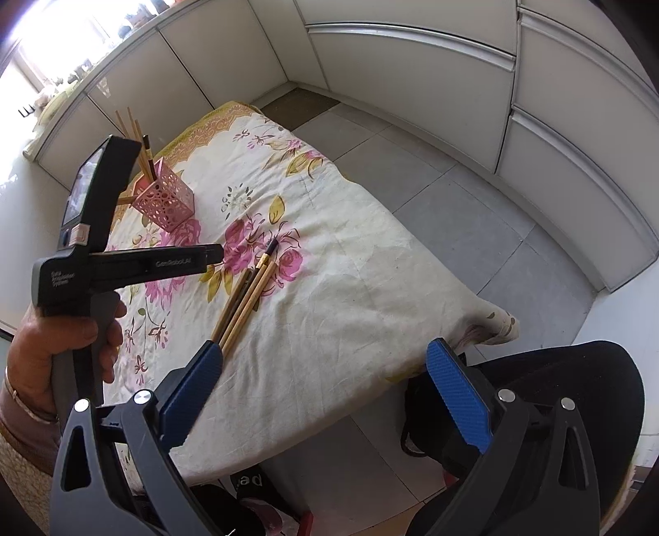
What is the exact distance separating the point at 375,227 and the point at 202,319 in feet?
0.788

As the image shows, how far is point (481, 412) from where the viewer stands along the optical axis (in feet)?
0.200

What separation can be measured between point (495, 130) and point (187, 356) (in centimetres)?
70.6

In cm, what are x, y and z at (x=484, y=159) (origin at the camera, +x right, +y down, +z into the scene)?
(40.0, -28.3, 49.9)

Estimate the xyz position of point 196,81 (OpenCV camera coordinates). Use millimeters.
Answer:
(-583, -869, 794)

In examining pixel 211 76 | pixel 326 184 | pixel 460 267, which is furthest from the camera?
pixel 211 76

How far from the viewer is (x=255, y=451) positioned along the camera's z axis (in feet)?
0.683

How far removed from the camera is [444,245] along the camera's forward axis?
570 millimetres

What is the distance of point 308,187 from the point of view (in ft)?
1.071

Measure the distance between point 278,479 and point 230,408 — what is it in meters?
0.410

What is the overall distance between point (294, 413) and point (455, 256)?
1.672ft

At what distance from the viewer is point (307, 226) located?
29.9 centimetres

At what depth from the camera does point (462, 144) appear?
0.530 metres

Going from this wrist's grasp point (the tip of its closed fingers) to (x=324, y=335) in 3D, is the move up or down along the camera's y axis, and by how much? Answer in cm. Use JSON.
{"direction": "down", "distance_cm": 2.4}

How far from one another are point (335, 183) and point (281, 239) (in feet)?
0.331

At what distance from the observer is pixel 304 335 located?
0.808ft

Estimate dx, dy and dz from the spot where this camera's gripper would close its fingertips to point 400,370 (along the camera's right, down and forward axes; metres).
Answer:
(0.067, 0.050, 0.079)

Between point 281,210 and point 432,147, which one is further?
point 432,147

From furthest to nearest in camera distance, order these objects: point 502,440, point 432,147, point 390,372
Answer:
1. point 432,147
2. point 390,372
3. point 502,440

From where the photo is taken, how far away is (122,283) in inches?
4.64

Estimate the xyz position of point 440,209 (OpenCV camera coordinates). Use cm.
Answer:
(30.7, -16.7, 61.0)

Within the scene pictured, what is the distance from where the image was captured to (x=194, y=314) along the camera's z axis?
0.997 feet

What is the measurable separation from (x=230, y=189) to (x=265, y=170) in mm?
69

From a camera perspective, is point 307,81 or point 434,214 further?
point 307,81

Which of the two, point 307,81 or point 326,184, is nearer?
point 326,184

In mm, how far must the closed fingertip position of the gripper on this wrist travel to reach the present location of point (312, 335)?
118

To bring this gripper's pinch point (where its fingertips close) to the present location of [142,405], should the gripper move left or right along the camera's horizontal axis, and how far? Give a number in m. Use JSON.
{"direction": "left", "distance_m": 0.061}
